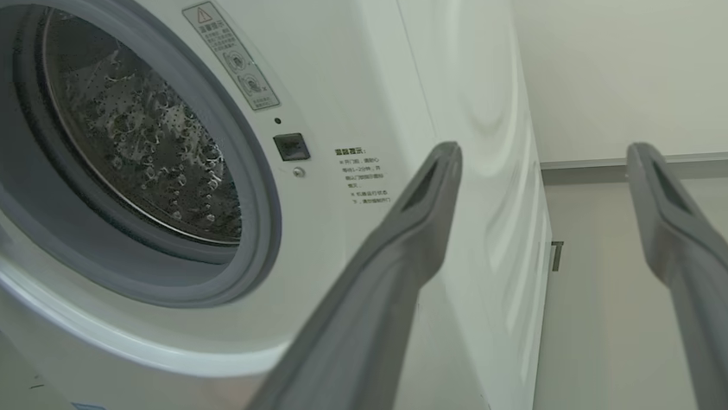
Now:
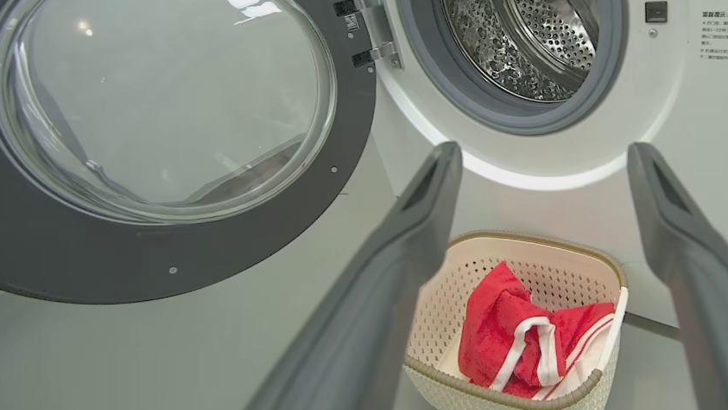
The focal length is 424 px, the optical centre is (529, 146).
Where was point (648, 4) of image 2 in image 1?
[278, 139]
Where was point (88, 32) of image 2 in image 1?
out of view
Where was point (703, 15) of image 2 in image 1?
[337, 153]
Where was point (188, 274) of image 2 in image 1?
out of view
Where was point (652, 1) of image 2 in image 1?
[282, 134]
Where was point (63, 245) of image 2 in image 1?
out of view
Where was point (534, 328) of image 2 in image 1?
out of view
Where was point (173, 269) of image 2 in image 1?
out of view
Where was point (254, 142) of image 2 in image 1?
out of view
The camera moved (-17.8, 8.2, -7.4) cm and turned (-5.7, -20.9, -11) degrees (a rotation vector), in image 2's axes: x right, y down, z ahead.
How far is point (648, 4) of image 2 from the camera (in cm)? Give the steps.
Same point in image 1: (278, 139)
Lens distortion: small
Corrected for the turn = (278, 139) rotated by (5.7, 20.9, 11) degrees = (463, 71)
Parallax in x = 463 − 648 = -185 px
Pixels from centre = 463 − 529 = -66 px
Depth = (focal length × move right − pixels from centre × move ahead) ÷ parallax = (424 × (-17.8) − (-66) × (-7.4)) ÷ (-185) = (-7547.2 − 488.4) ÷ (-185) = -8035.6 ÷ (-185) = 43.4 cm
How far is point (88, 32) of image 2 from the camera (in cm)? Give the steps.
Same point in image 1: out of view, so can't triangulate
Depth by eye ≈ 36.4 cm
